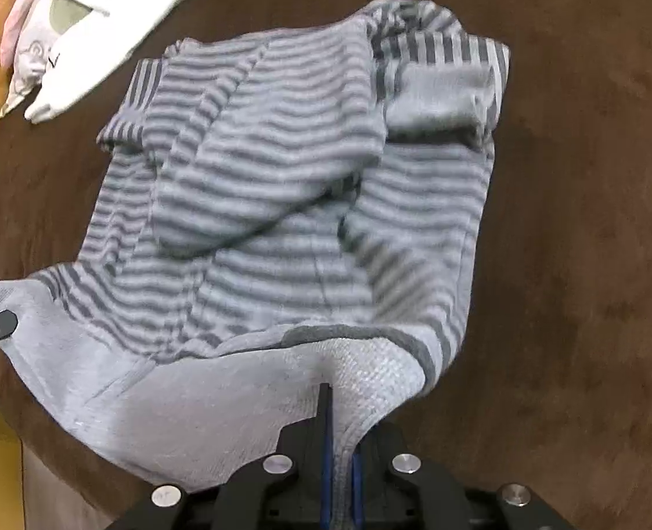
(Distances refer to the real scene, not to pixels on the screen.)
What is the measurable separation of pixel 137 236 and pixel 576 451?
0.42 m

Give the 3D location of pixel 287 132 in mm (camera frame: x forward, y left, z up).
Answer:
(268, 31, 105)

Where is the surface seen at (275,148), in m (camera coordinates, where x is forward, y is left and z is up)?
(0.263, 0.039, 0.089)

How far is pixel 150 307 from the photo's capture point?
0.28 m

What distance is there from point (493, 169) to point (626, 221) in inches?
4.96

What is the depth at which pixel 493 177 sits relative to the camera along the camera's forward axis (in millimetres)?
261

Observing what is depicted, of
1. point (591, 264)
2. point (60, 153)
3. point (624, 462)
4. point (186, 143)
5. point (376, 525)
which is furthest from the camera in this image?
point (60, 153)

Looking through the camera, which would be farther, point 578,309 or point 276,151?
point 276,151

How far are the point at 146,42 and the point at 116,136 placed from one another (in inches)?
13.75

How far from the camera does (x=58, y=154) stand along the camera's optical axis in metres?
0.49

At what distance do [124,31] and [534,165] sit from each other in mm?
794

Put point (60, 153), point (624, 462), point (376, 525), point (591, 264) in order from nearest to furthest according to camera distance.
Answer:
point (376, 525), point (624, 462), point (591, 264), point (60, 153)

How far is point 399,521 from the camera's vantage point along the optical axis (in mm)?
60

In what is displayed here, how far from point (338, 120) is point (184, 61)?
24.0 cm

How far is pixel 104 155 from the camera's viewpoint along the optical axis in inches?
16.83

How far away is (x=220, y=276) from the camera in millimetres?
263

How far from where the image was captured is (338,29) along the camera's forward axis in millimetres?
292

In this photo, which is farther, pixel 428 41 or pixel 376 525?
pixel 428 41

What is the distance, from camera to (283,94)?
290 millimetres

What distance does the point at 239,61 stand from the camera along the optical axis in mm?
328

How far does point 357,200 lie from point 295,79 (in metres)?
0.14

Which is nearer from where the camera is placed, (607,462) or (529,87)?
(607,462)

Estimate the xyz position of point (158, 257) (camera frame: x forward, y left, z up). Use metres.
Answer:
(0.299, 0.151, 0.010)
